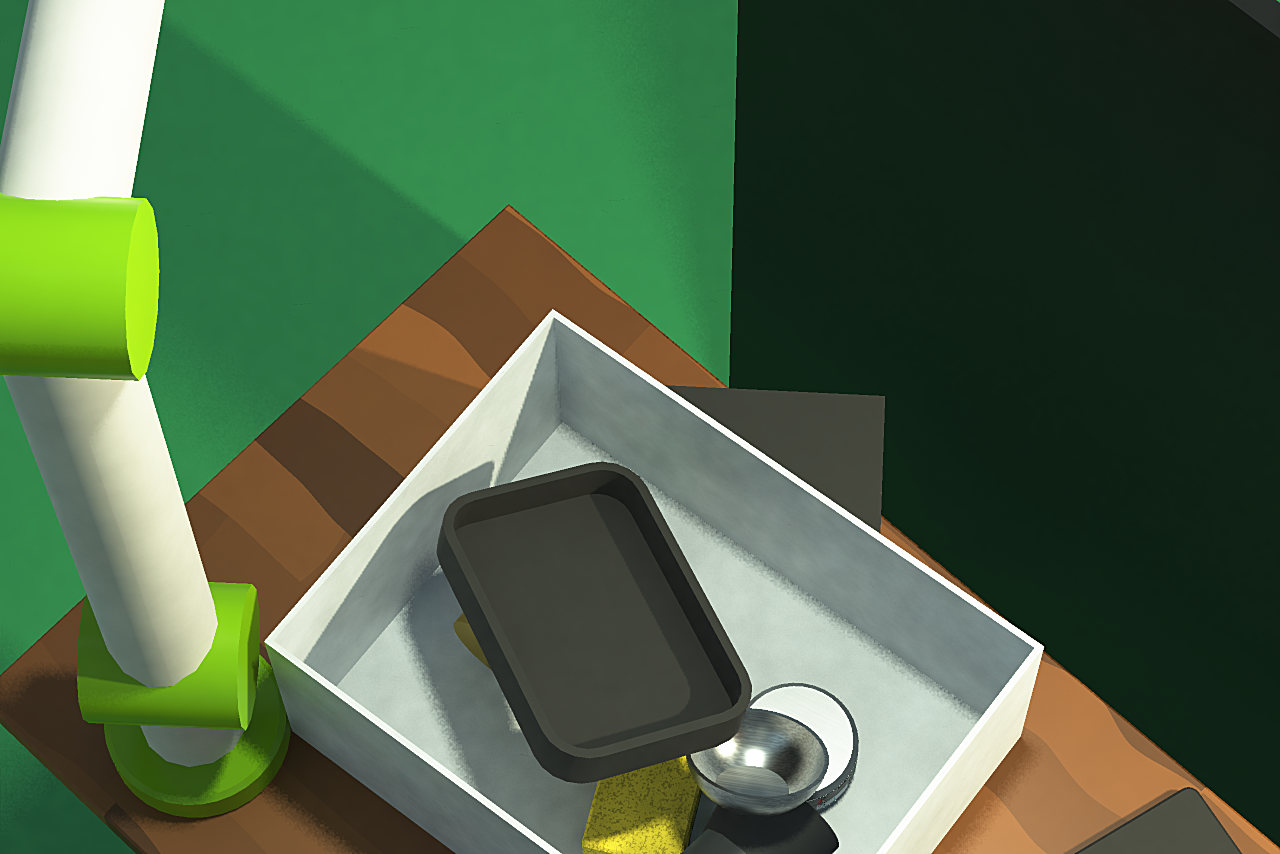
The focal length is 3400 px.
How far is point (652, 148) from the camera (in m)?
3.554
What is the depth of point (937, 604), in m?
2.229
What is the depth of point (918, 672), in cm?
234.9
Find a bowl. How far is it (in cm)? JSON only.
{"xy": [762, 765], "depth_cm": 223.5}
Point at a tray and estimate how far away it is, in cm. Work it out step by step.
Pixel: (592, 622)
Opposite edges: (491, 669), (691, 571)
Apparent span = sqrt((691 - 491)^2 + (669 - 571)^2) = 223 px
True span ≈ 15.3 cm
Depth = focal length * true span / apparent span = 3400 * 15.3 / 223 = 233.3 cm
